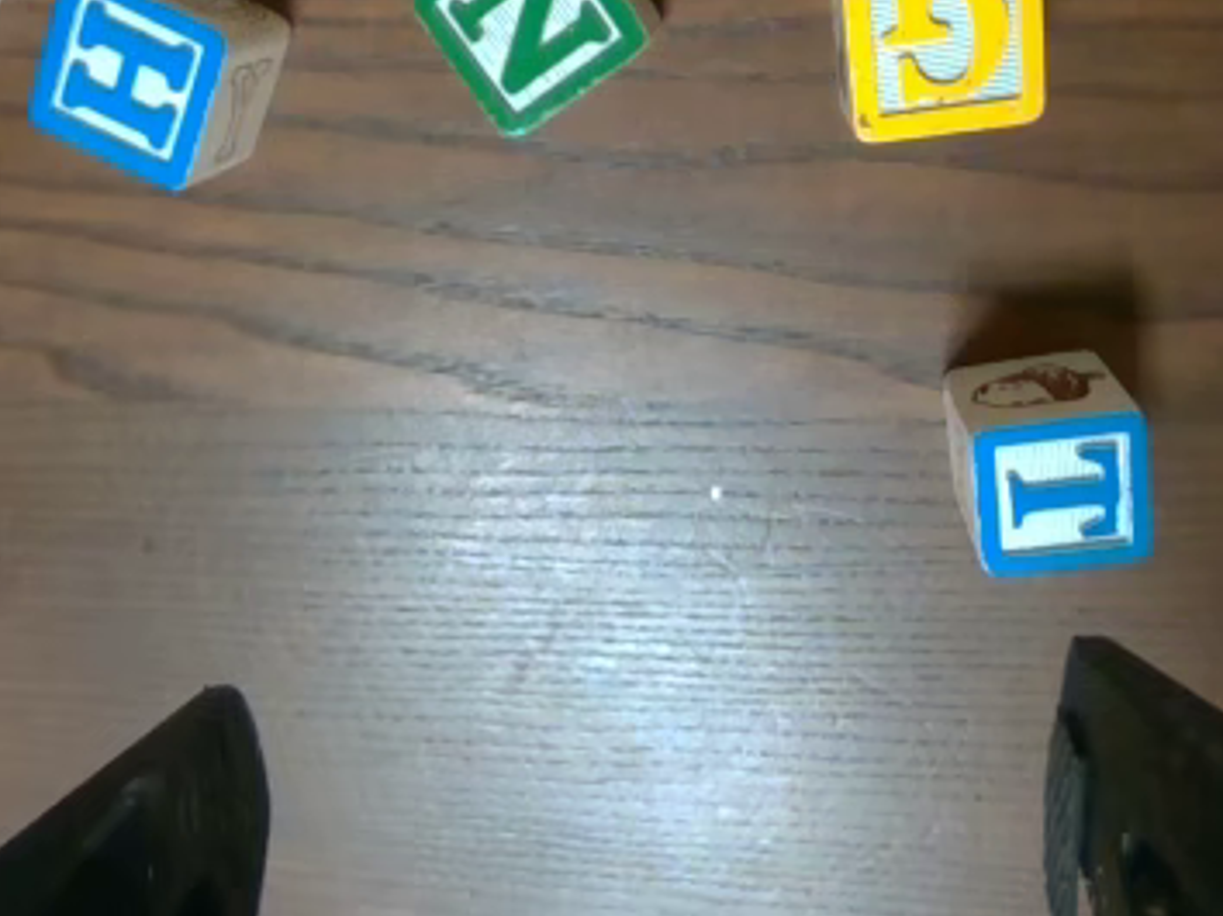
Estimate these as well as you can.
Input: If the arm is centered on the yellow block near (937,5) and needs to be centered on the blue block near (133,53), does it move right or left in the camera view?
Output: left
Input: If the aim is to nudge the yellow block near (937,5) so it ends up nearer the blue block near (133,53), should the gripper contact the yellow block near (937,5) on its left or right side from the camera's perspective?
Output: right
